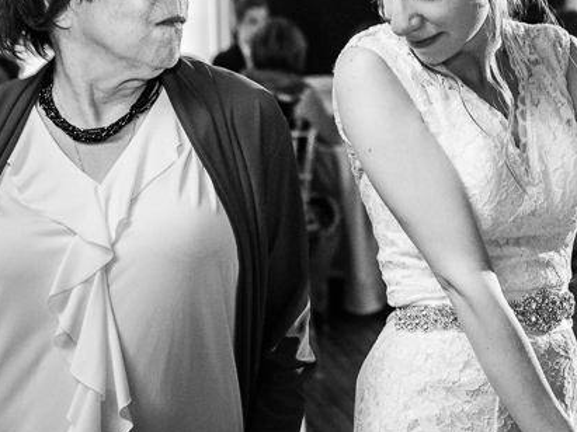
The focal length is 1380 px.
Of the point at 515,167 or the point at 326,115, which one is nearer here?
the point at 515,167

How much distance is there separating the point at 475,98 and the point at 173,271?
1.56 feet

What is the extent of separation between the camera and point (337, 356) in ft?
19.9

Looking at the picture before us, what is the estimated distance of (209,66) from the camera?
1.78 metres

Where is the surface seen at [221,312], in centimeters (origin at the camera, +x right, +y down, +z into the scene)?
(-8, 11, 162)

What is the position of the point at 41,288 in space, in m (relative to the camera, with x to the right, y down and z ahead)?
(-0.28, 0.08, 1.58)

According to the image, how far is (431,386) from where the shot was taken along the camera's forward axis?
5.87 feet

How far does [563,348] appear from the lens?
182cm

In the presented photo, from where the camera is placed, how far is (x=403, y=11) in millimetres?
1691

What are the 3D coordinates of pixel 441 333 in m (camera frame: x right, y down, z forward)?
(0.20, 0.15, 1.80)

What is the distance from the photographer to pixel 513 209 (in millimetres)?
1749

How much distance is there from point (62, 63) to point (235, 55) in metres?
5.71

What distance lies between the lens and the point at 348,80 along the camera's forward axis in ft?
5.74

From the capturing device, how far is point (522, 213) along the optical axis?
5.78 feet

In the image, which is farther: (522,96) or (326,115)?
(326,115)

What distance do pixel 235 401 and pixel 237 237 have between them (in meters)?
0.20

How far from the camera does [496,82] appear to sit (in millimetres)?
1818

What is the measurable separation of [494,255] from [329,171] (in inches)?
191

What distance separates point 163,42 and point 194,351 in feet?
1.20

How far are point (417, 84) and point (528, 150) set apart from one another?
167mm

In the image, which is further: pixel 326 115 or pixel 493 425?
pixel 326 115
